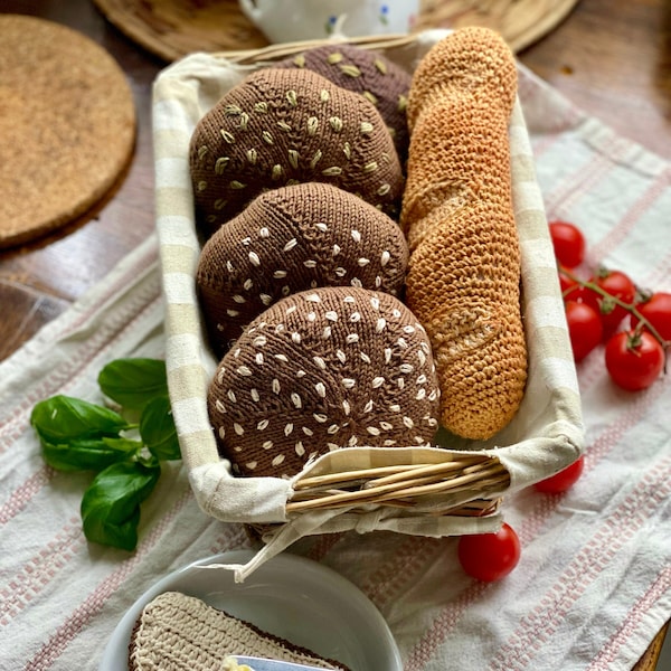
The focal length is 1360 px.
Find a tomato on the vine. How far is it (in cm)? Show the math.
Position in the image: (606, 304)
Opposite edges: (606, 338), (611, 271)
Size in pixels = sqrt((611 - 606)**2 + (338 - 271)**2) = 67 px
Physical size ~ 3.6 cm
Depth = focal length * physical size / size in pixels = 1360 * 3.6 / 67 = 73.1 cm
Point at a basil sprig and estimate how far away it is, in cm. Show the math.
Position in the image: (113, 445)
Opposite edges: (102, 544), (122, 360)
Size in pixels = sqrt((122 - 102)**2 + (544 - 360)**2) = 185 px
Physical size ~ 9.2 cm
Depth = focal length * physical size / size in pixels = 1360 * 9.2 / 185 = 67.6 cm
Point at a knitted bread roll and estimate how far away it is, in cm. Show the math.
Position in the image: (465, 229)
Opposite edges: (455, 31), (475, 437)
Size in pixels = sqrt((475 - 455)**2 + (437 - 31)**2) = 406 px
Physical size ~ 19.0 cm
Depth = focal length * physical size / size in pixels = 1360 * 19.0 / 406 = 63.6 cm
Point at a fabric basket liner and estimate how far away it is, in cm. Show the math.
Position in the image: (197, 361)
Opposite edges: (157, 182), (523, 487)
Size in pixels = sqrt((523 - 157)**2 + (487 - 182)**2) = 476 px
Physical size ~ 21.4 cm
Depth = focal length * physical size / size in pixels = 1360 * 21.4 / 476 = 61.1 cm
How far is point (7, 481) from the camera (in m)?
0.69
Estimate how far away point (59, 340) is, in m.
0.73
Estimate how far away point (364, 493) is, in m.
0.57
